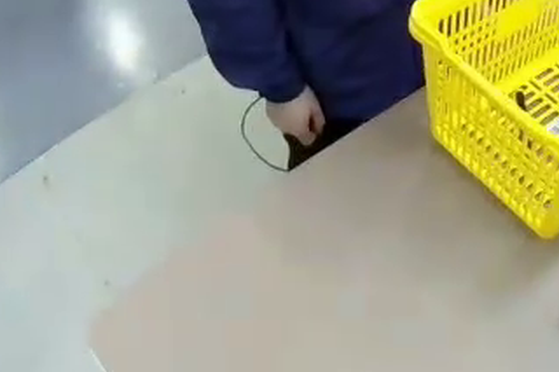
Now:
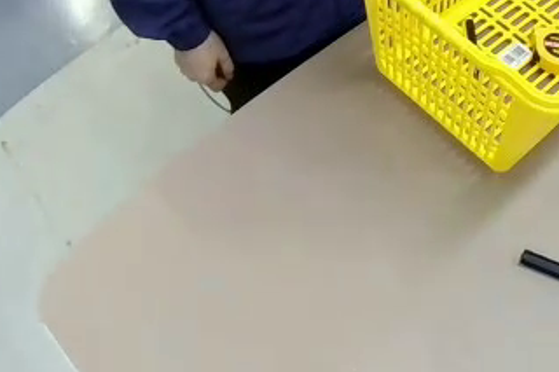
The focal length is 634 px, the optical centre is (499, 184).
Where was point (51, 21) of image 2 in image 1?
[99, 65]
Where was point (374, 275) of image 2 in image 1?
[423, 330]
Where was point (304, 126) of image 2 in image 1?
[361, 186]
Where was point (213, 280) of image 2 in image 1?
[268, 326]
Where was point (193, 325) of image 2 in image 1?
[245, 368]
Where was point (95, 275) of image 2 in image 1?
[150, 312]
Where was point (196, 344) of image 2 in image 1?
out of view
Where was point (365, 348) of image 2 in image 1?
out of view
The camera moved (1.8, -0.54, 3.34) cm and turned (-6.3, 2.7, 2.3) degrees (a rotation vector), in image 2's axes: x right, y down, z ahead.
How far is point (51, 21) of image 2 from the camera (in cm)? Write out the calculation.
Match in image 1: (99, 65)
Lens distortion: too large to triangulate
Depth ~ 161.2 cm
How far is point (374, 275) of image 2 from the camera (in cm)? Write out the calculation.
Match in image 1: (423, 330)
Lens distortion: small
Corrected for the turn = (423, 330) rotated by (6.3, -2.7, -2.3) degrees = (399, 262)
Parallax in x = 399 - 374 = 25 px
Pixels from centre = 399 - 499 = -100 px
Depth = (focal length * move right - pixels from centre * move ahead) / parallax = (634 * 1.8 - (-100) * 3.34) / 25 = (1141.2 - (-334)) / 25 = 1475.2 / 25 = 59.0 cm
